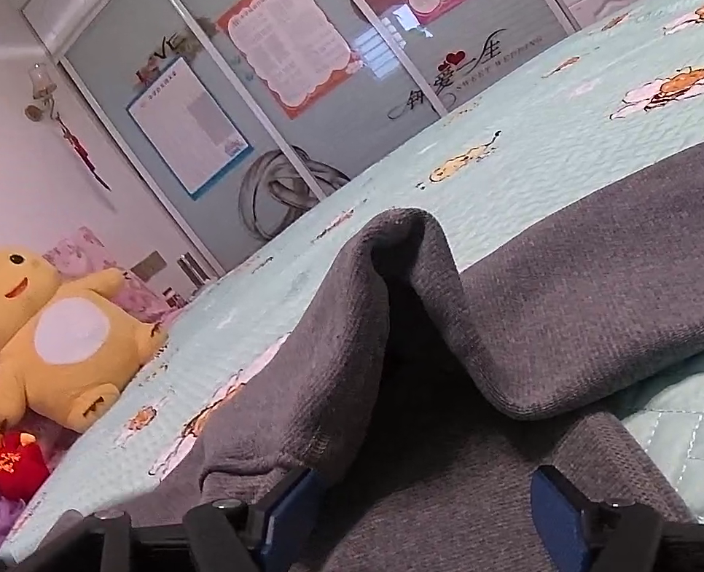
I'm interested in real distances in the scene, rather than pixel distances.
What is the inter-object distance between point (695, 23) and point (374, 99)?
1.801 meters

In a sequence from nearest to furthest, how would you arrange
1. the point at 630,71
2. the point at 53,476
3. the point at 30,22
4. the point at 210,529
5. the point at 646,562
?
the point at 646,562
the point at 210,529
the point at 630,71
the point at 53,476
the point at 30,22

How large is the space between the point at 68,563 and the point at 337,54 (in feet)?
7.934

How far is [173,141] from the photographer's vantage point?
2.506 m

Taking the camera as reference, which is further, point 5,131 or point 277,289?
point 5,131

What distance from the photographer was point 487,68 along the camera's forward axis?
83.92 inches

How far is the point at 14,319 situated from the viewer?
122.2 cm

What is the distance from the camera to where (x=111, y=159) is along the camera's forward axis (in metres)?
2.463

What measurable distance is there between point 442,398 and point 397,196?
2.080 ft

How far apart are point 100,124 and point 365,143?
1379 millimetres

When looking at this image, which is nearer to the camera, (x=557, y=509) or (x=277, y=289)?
(x=557, y=509)

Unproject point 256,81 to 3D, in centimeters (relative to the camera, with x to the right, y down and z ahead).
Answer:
(-45.2, -93.7, 234.6)

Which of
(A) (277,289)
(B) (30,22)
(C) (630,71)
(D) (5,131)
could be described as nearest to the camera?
(C) (630,71)

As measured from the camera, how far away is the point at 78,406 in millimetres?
1194

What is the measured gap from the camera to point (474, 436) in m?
0.157

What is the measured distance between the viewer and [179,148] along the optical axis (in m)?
2.514

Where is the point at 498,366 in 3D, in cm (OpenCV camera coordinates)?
(4.3, 2.3, 15.4)

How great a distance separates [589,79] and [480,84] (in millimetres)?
1639

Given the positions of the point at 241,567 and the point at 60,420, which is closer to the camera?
the point at 241,567

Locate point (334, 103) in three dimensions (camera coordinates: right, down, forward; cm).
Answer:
(-9.5, -81.1, 233.3)

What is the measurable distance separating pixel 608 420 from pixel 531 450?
0.076 feet

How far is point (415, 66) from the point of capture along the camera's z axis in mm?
2193

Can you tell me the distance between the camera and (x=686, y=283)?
13.9 centimetres
